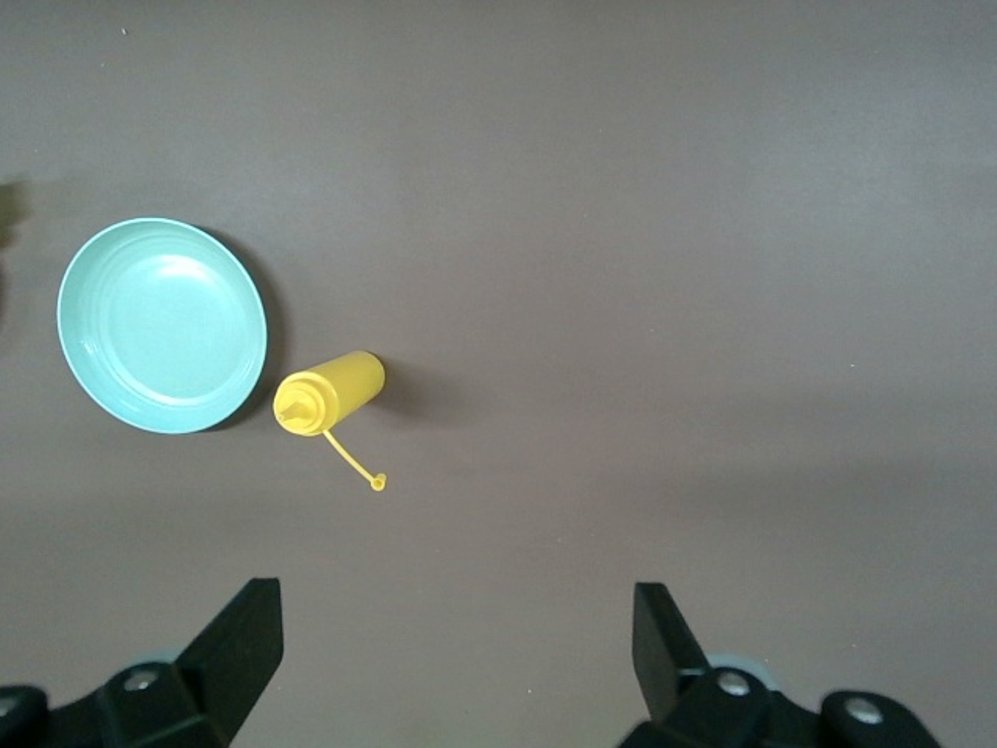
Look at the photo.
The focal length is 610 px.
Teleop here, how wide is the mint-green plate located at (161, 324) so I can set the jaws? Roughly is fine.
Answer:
The width of the mint-green plate located at (161, 324) is 20 cm.
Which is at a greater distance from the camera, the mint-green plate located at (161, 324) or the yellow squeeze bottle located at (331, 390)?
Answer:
Of the pair the mint-green plate located at (161, 324) and the yellow squeeze bottle located at (331, 390), the one farther out is the mint-green plate.
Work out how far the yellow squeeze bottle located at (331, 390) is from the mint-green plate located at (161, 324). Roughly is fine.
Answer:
As the crow flies, the yellow squeeze bottle located at (331, 390) to the mint-green plate located at (161, 324) is 25 cm.
